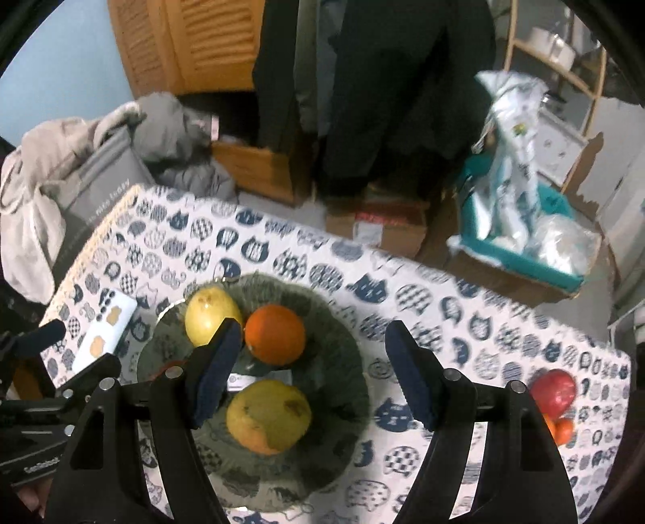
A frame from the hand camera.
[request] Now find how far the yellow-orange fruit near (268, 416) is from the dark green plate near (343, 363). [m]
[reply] Straight line: 0.10 m.
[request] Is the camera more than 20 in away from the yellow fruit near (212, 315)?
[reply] No
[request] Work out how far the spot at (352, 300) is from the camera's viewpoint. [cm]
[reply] It's about 28 cm away.
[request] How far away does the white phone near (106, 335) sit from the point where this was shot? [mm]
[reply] Roughly 258 mm.
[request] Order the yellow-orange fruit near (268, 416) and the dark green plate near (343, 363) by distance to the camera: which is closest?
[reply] Should be the yellow-orange fruit.
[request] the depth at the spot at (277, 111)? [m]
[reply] I'd estimate 0.46 m.
